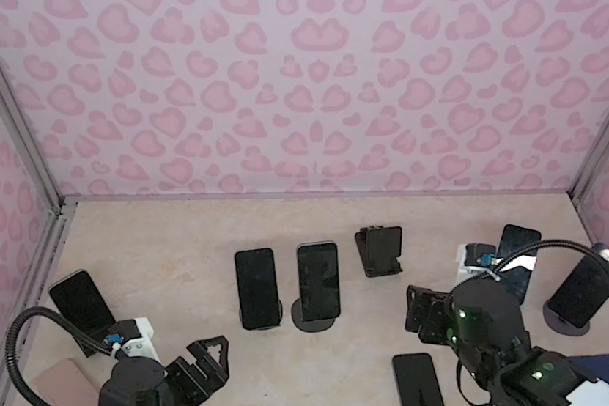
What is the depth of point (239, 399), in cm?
93.5
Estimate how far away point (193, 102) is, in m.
1.082
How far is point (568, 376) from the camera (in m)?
0.577
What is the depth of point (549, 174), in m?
1.237
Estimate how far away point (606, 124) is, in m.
1.122
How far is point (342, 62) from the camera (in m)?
1.023
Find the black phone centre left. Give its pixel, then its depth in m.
(258, 289), 0.968 m
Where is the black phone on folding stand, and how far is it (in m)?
(415, 387), 0.936 m
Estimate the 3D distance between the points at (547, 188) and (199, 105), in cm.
81.1
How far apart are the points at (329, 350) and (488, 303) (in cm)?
43.7
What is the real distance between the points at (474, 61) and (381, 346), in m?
0.554
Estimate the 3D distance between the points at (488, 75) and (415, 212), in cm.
31.9
